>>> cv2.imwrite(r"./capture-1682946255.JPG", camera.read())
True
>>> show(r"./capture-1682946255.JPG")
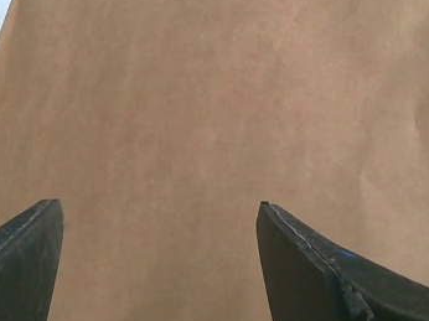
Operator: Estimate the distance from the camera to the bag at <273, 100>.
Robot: Around 7.3 inches
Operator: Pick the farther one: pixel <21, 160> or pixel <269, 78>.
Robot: Pixel <21, 160>
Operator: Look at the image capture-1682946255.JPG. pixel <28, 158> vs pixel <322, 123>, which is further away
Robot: Pixel <28, 158>
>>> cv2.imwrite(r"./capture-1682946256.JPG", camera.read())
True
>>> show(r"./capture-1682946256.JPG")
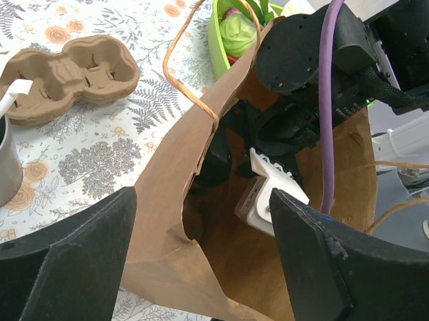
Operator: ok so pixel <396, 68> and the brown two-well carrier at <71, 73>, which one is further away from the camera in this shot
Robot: The brown two-well carrier at <71, 73>
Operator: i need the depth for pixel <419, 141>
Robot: Around 18.4 inches
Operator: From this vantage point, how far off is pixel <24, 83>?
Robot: Around 9.4 inches
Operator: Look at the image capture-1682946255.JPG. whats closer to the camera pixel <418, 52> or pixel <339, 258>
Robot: Pixel <339, 258>
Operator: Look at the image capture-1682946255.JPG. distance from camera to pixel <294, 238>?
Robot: Around 4.5 inches
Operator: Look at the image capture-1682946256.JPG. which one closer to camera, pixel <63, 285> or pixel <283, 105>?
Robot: Pixel <63, 285>
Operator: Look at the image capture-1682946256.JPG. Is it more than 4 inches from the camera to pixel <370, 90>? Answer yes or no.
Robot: Yes
